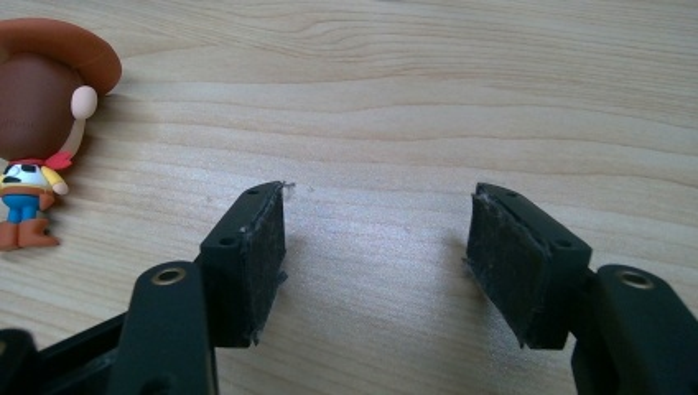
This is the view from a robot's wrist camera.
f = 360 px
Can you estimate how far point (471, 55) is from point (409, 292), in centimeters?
Close to 10.5 cm.
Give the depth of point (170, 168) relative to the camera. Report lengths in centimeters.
About 12.2 cm from the camera.
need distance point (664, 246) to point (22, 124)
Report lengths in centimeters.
~19.5 cm
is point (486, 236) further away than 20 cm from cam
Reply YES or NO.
NO.
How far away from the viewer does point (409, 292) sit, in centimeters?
10.2 cm, roughly.
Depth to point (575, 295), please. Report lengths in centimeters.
Roughly 6.5 cm from the viewpoint.
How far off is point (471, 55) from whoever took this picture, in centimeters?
It's roughly 15.0 cm from the lens.
